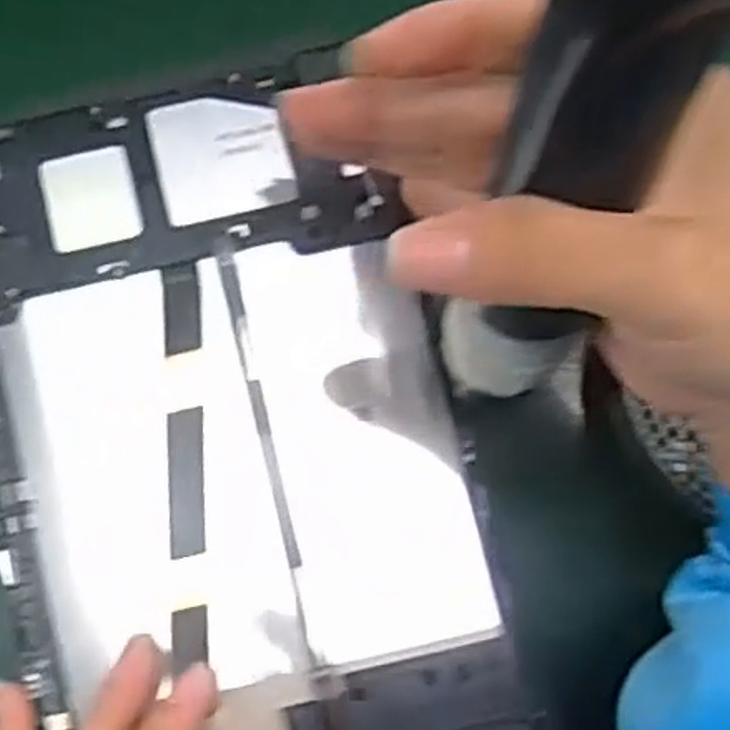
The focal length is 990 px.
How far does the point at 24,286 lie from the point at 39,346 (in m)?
0.020

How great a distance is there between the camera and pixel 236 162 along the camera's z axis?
0.328m

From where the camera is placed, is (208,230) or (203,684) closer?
(203,684)

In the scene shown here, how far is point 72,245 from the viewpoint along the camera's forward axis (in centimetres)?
31.4

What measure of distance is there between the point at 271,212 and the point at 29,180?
0.080 meters

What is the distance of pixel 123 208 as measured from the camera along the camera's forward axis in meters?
0.319

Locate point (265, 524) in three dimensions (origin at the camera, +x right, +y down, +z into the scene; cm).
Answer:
(-3.2, 5.0, 30.3)

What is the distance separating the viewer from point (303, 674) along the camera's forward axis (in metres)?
0.290

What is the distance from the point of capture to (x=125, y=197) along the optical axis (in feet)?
1.053

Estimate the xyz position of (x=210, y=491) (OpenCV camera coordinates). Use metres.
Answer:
(-0.049, 0.040, 0.304)

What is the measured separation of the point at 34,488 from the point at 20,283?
6.5 centimetres

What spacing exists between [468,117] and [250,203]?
9.4 centimetres

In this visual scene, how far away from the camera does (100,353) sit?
0.306 m

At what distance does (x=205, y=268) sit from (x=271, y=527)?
0.086 m

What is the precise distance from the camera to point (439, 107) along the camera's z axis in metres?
0.255

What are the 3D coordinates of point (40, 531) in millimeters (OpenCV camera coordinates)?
(-102, 52, 294)

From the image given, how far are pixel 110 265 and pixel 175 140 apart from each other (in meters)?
0.048

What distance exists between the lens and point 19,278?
0.307 m

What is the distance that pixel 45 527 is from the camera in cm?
29.5

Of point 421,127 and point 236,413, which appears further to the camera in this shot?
point 236,413
